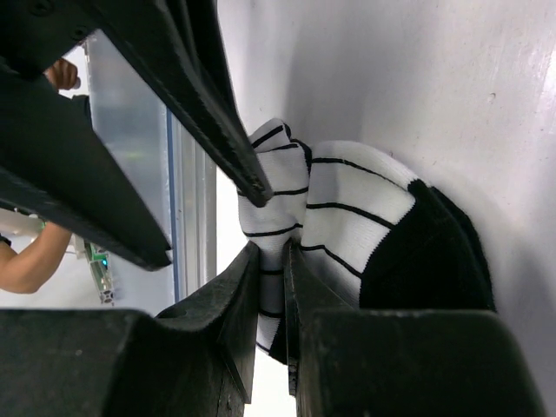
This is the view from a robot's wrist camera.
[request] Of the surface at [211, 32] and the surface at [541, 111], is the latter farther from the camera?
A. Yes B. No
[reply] B
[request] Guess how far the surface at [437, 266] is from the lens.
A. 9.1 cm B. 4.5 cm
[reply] A
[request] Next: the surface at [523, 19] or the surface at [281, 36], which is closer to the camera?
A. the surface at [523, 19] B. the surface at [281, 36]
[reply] A
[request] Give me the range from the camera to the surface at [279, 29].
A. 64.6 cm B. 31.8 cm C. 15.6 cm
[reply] C
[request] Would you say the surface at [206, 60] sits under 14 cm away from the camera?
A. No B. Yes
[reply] B
